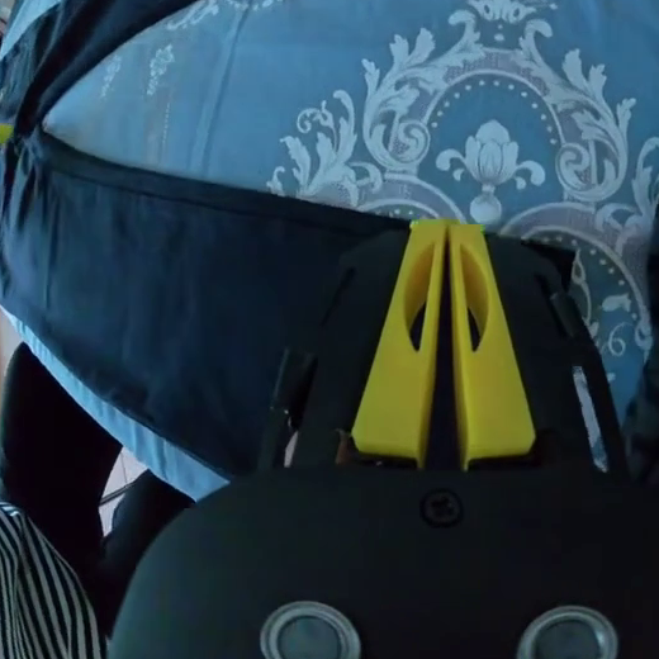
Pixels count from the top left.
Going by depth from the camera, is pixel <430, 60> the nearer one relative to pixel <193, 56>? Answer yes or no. yes
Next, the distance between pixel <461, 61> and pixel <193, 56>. Around 0.263 m, point to point.
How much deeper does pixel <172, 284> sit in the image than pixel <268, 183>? Roughly 0.049 m.
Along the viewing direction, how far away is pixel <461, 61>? Depth: 0.173 m.
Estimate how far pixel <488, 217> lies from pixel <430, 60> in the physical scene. approx 0.115 m
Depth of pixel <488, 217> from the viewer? I'd estimate 0.187 m.
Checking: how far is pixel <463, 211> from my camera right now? It's roughly 0.193 m from the lens.
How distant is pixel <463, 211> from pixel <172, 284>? Looks like 0.240 m.
